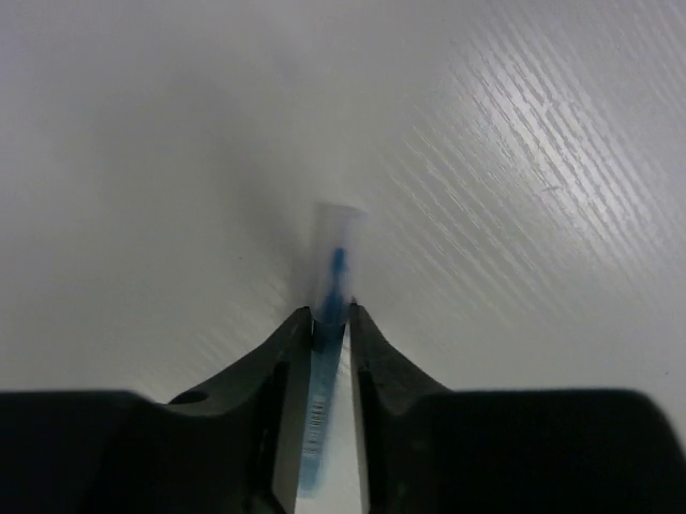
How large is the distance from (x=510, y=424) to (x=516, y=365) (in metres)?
0.13

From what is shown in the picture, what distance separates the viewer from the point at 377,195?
0.443 ft

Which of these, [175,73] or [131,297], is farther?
[131,297]

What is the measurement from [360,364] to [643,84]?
0.371 ft

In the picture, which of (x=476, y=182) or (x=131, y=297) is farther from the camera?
(x=131, y=297)

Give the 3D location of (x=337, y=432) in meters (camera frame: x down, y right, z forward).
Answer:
(0.068, -0.003, 0.168)

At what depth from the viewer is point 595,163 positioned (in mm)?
128

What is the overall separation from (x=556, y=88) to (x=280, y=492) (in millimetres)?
126

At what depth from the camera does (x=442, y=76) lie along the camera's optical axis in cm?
12.2

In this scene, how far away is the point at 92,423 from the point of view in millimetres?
33

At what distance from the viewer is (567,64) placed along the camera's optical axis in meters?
0.12

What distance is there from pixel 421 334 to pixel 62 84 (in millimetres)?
141

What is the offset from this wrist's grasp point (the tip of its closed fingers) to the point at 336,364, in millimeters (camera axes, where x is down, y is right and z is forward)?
(18, 2, 4)

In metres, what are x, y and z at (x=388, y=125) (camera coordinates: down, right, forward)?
(-0.040, 0.013, 0.127)

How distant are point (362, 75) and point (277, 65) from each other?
25 millimetres

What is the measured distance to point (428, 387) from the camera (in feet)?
0.26

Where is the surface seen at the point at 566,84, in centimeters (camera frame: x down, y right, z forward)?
(-5.1, 6.4, 12.1)

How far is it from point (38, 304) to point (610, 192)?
20.2 centimetres

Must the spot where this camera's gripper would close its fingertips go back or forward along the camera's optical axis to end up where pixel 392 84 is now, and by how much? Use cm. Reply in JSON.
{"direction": "back", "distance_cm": 2.6}

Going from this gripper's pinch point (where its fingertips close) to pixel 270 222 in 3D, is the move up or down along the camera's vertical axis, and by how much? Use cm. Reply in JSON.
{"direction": "up", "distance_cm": 3.2}

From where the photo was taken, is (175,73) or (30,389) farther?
(30,389)

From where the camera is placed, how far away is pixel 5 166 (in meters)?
0.14

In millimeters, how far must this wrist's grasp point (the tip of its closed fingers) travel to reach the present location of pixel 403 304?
26

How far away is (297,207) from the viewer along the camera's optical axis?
0.14m

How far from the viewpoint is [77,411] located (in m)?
0.03
